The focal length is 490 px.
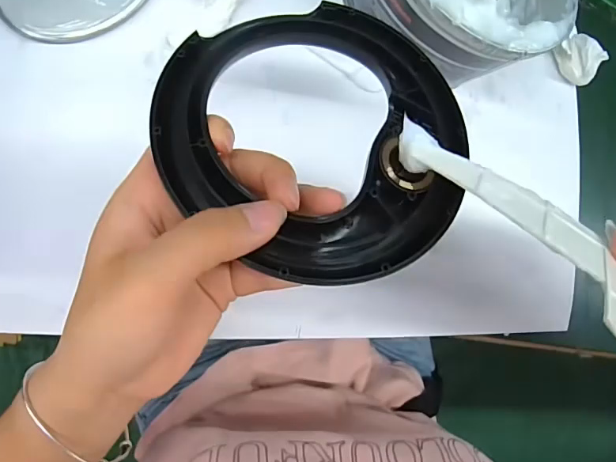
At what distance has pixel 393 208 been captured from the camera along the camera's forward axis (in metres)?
0.197

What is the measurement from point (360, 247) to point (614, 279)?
0.102m

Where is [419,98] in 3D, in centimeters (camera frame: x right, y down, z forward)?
(5.2, -6.0, 21.2)

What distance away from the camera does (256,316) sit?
13.09 inches

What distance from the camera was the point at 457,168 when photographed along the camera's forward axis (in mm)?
183

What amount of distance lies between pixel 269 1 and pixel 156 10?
0.077 m

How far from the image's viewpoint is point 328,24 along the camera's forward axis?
0.700ft

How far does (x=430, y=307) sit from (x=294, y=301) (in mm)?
102

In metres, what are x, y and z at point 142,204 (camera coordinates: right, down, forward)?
(-0.063, -0.011, 0.180)

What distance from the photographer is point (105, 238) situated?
0.175 m

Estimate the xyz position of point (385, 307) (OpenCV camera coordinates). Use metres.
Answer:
(0.057, 0.054, 0.348)

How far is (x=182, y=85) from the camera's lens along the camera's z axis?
19.4 cm

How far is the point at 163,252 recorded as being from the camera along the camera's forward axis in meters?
0.162

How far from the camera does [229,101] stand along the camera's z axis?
31.6cm

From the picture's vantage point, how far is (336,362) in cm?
39.6
